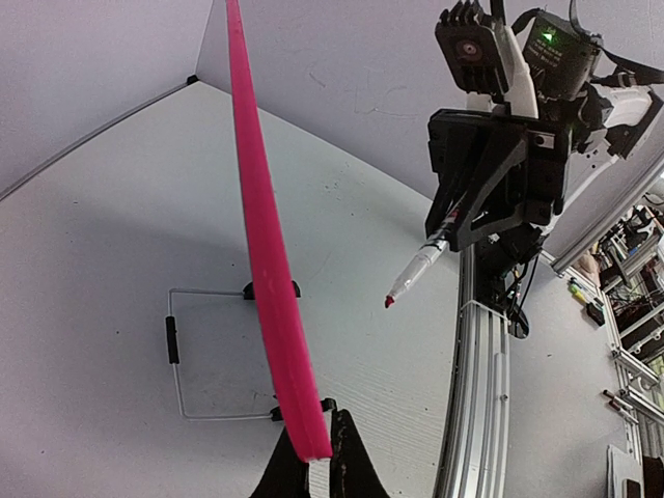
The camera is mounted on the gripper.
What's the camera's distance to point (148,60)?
59.4 cm
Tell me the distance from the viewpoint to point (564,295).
73.9 cm
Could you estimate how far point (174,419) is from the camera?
31.0 cm
